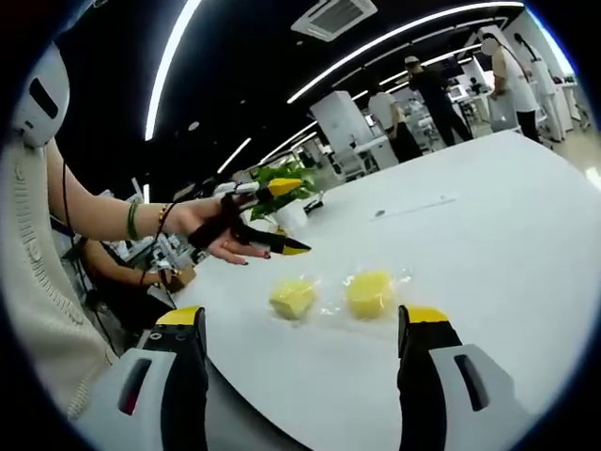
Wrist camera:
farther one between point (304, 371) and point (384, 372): Point (304, 371)
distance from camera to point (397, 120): 2011 millimeters
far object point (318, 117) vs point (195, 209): Point (318, 117)
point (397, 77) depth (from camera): 4201 millimeters
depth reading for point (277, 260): 719 millimeters
